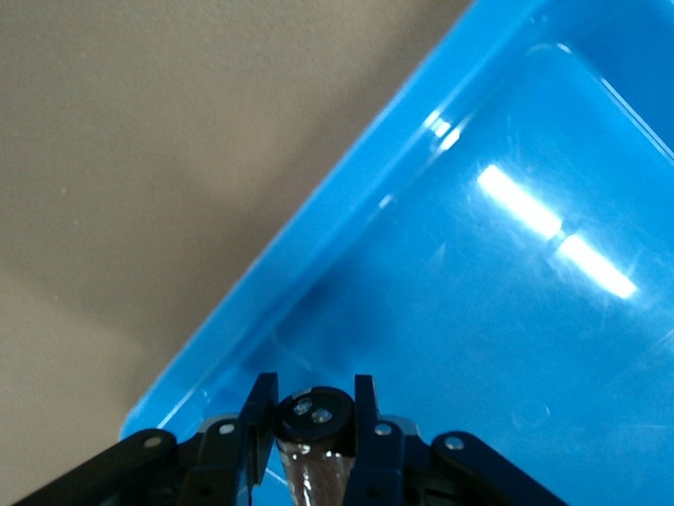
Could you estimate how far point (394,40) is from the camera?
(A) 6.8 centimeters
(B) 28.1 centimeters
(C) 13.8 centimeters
(C)
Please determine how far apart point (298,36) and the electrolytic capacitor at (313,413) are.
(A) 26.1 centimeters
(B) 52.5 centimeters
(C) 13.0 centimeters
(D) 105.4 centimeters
(C)
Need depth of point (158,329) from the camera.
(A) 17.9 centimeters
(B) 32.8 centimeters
(A)
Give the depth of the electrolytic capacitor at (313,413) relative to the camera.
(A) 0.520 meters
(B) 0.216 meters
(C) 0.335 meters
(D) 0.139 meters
(D)
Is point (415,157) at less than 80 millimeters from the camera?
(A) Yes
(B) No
(B)
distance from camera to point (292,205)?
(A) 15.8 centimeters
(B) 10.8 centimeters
(A)
